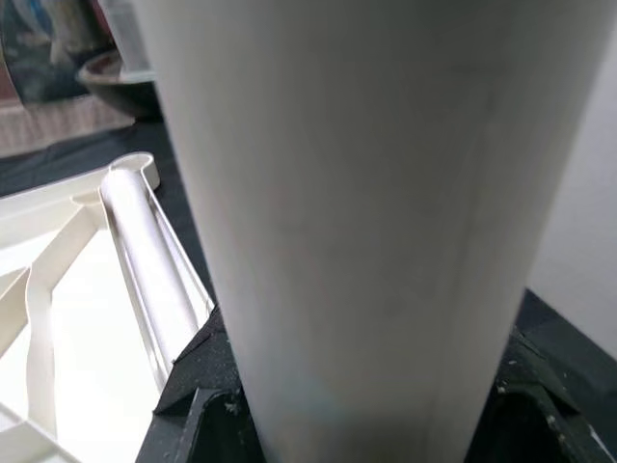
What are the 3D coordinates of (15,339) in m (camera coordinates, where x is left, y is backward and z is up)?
(0.212, -0.286, -0.080)

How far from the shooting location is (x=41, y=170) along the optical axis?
546 mm

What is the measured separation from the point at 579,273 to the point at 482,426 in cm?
28.1

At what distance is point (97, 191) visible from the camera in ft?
1.339

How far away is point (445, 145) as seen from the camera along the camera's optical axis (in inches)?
1.65

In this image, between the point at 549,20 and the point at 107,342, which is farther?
the point at 107,342

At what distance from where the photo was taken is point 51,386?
0.828 ft

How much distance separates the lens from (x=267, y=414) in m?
0.061

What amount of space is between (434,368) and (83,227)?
389mm

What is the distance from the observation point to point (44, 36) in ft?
2.553

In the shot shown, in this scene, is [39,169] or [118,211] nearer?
[118,211]

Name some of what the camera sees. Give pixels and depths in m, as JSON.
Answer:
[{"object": "leg", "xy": [358, 194], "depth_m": 0.044}]

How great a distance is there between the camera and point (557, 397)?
61 millimetres

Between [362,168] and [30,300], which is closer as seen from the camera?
[362,168]

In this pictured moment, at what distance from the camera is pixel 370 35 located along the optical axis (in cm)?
3.8

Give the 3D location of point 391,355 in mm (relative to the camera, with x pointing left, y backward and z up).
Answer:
(-11, -53, -17)

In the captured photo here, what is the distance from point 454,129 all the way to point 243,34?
0.024 meters

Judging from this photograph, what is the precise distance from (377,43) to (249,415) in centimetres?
5.6
